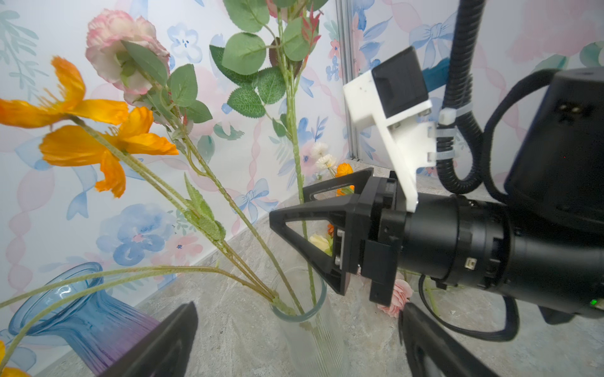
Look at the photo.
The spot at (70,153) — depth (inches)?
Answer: 5.5 in
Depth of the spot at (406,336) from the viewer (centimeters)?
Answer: 9.0 cm
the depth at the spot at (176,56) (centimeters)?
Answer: 47.9 cm
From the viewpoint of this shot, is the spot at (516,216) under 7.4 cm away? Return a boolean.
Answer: false
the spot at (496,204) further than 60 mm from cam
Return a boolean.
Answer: true
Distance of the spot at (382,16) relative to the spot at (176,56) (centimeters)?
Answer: 59.2 cm
